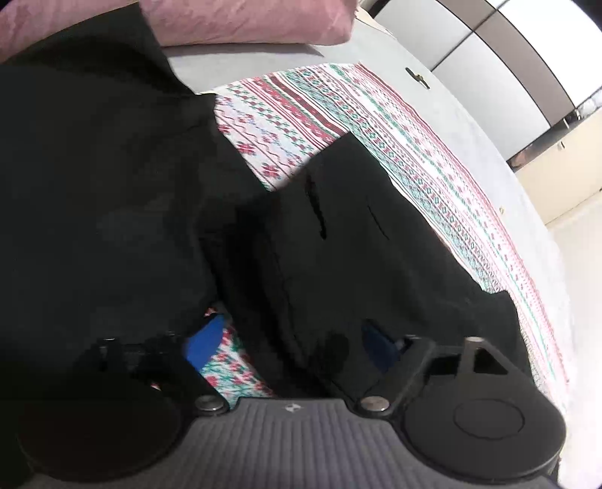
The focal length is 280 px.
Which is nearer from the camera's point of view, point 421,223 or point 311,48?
point 421,223

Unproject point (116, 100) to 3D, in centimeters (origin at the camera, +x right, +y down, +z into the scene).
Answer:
(-11.9, -10.4, 13.5)

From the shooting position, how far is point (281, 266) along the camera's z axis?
0.515 feet

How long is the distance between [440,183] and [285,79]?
0.825 ft

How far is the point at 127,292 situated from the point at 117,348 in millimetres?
37

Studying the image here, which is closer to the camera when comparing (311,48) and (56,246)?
(56,246)

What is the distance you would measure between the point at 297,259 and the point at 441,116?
2.076 feet

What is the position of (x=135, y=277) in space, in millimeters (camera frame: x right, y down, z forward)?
(-76, 10, 117)

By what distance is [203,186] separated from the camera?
15.0 cm

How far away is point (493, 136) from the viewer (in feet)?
4.565

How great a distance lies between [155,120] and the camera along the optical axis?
0.491 feet

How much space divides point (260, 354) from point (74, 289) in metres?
0.098

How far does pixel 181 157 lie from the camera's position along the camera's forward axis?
0.149 m

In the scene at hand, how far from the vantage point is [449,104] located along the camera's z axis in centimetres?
73.3

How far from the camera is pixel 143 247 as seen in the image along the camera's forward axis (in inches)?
4.84

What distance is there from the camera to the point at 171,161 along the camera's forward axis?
0.477 feet

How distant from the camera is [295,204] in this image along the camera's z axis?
0.185 m

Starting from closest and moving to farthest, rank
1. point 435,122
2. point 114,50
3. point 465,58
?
point 114,50, point 435,122, point 465,58

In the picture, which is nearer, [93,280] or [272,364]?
[93,280]

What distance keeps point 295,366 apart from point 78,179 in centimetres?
15.3

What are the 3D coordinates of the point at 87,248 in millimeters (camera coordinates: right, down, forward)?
(-99, -4, 105)

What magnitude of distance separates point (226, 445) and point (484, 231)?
0.475 meters

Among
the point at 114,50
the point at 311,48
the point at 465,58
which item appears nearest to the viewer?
the point at 114,50
